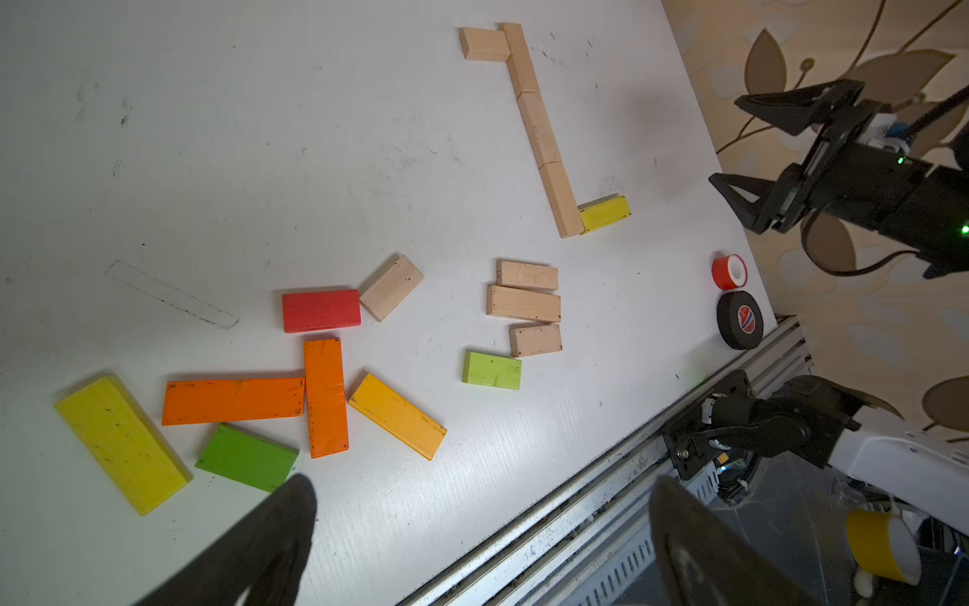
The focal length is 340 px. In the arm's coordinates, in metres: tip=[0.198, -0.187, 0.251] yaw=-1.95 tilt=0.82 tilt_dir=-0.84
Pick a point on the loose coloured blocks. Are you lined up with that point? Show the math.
Loose coloured blocks: at (326, 395)
Where the gripper would land if lowered vertically: (369, 424)
Error right in the image ≈ -0.037 m
Error up in the image ≈ 0.024 m
Image right, in the arm's axes = (cos(yaw), sin(yaw)) = (cos(-1.95), sin(-1.95)) = (-0.370, -0.929)
Image up, in the arm's axes = (-sin(yaw), cos(yaw)) = (0.929, -0.370)
Move = error right × image right + error up × image up = -0.037 × (-0.370, -0.929) + 0.024 × (0.929, -0.370) = (0.036, 0.025) m
New position = tip + move = (0.198, -0.187) + (0.036, 0.025) = (0.234, -0.162) m
Length of the move = √(0.036² + 0.025²) = 0.044 m
Lined up (within 0.02 m)? 0.044 ≥ 0.02, so no
